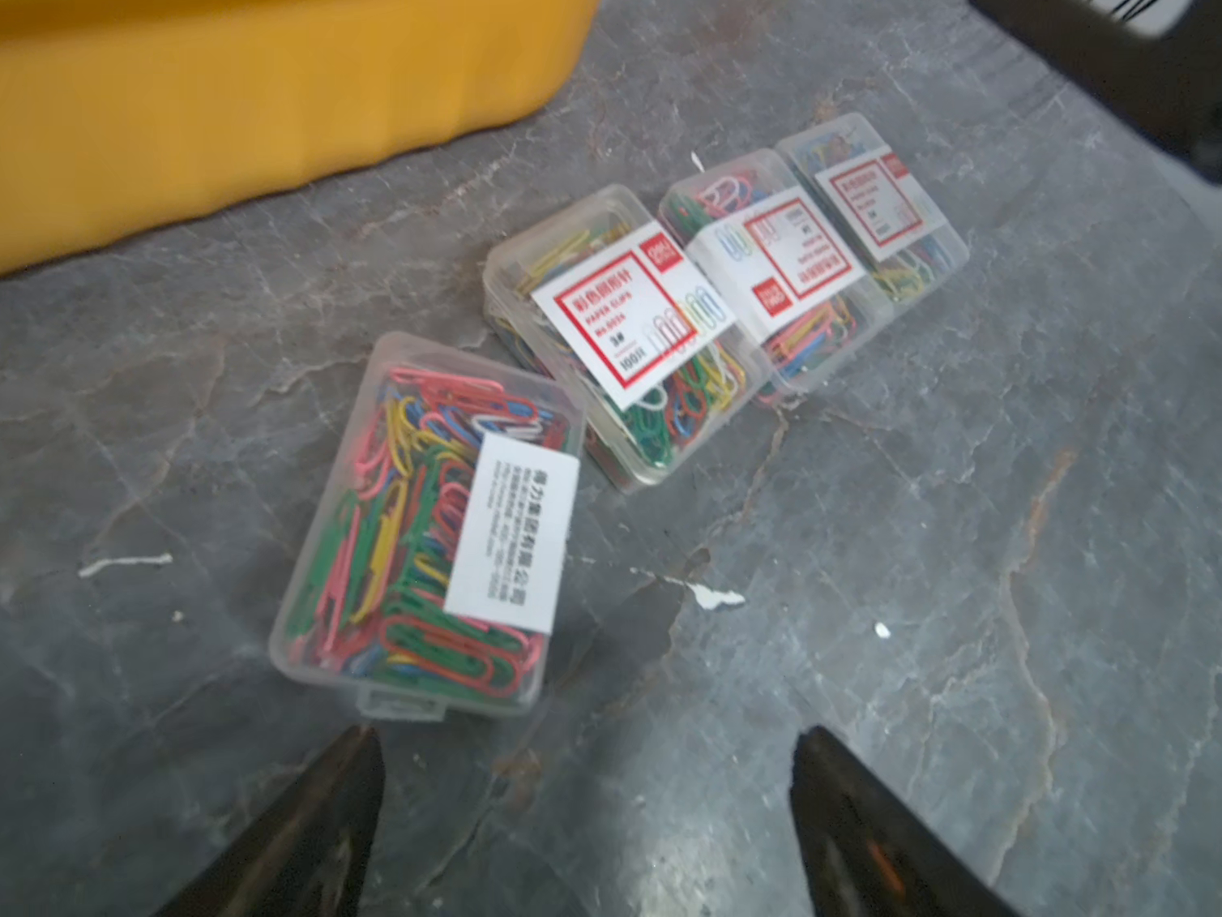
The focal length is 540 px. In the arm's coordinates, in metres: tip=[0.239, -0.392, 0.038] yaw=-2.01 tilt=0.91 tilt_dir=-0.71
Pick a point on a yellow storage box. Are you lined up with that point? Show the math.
Yellow storage box: at (61, 97)
Going straight down, the gripper lands at: (541, 729)
Gap right in the picture ≈ -0.097 m
Gap up in the picture ≈ 0.093 m
Picture right, in the arm's axes = (cos(yaw), sin(yaw)) = (cos(-2.01), sin(-2.01)) = (-0.425, -0.905)
Picture up, in the arm's axes = (-sin(yaw), cos(yaw)) = (0.905, -0.425)
Move = gap right * picture right + gap up * picture up = -0.097 * (-0.425, -0.905) + 0.093 * (0.905, -0.425) = (0.125, 0.048) m
Goal = tip + move = (0.239, -0.392) + (0.125, 0.048) = (0.364, -0.344) m
Length of the move = sqrt(0.125^2 + 0.048^2) = 0.134 m
Lined up (within 0.02 m)? 0.134 >= 0.02, so no
